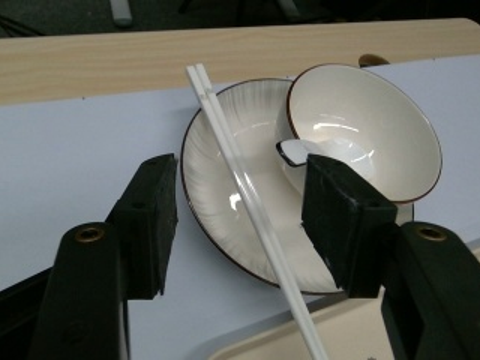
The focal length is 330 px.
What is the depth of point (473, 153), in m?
0.335
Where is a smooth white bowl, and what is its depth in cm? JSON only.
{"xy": [351, 113], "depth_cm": 26.6}
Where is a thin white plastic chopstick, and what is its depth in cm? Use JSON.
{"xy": [197, 74], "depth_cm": 26.0}
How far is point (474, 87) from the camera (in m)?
0.387
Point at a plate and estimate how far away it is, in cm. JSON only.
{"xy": [252, 101], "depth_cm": 28.4}
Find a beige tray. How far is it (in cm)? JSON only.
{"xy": [350, 324], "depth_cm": 22.5}
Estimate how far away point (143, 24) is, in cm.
126.0
